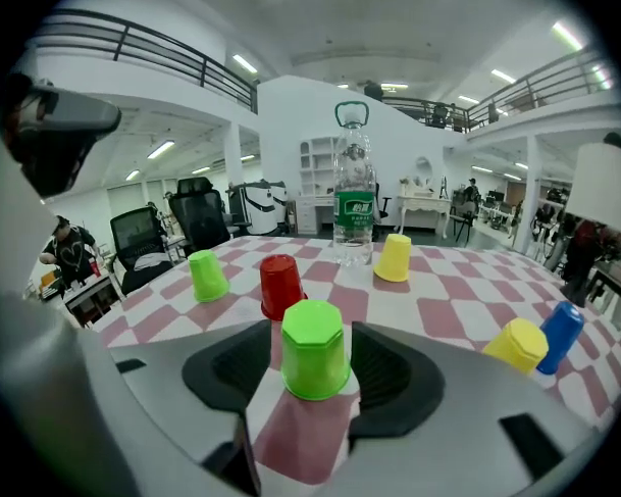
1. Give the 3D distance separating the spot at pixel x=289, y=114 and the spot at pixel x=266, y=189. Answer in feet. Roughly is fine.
around 6 ft
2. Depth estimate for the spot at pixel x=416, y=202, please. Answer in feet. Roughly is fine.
around 8 ft
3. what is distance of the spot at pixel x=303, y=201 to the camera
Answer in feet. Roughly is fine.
around 9 ft
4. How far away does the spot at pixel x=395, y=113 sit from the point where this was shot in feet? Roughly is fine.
around 7 ft
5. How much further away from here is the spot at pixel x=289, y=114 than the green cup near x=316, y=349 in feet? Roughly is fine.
around 9 ft
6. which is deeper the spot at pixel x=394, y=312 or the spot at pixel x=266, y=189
the spot at pixel x=266, y=189
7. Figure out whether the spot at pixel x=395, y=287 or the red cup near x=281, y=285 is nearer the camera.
the red cup near x=281, y=285
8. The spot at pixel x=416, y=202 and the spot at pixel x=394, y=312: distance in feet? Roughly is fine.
around 10 ft
